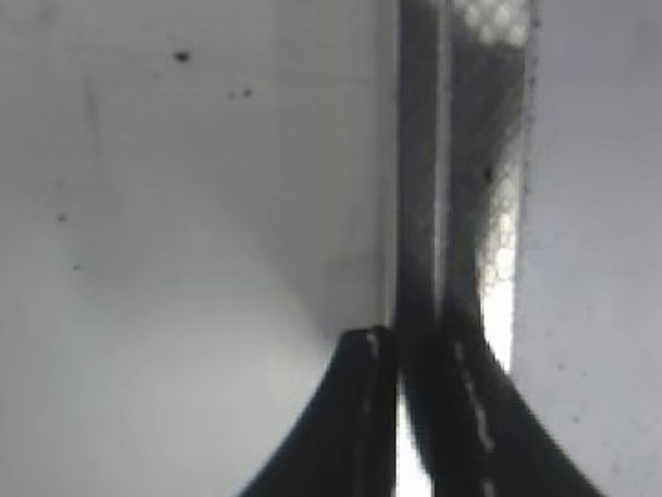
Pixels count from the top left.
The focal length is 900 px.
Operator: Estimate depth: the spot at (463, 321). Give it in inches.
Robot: About 4.7 inches.
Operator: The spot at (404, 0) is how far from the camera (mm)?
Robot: It's roughly 100 millimetres from the lens.
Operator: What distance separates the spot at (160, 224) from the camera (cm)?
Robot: The depth is 11.3 centimetres.
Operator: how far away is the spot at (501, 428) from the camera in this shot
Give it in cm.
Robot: Around 9.2 centimetres.
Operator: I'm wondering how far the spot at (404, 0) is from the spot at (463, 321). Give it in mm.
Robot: Around 43 millimetres.
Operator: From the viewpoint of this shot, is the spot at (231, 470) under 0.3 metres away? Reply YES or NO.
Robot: YES.
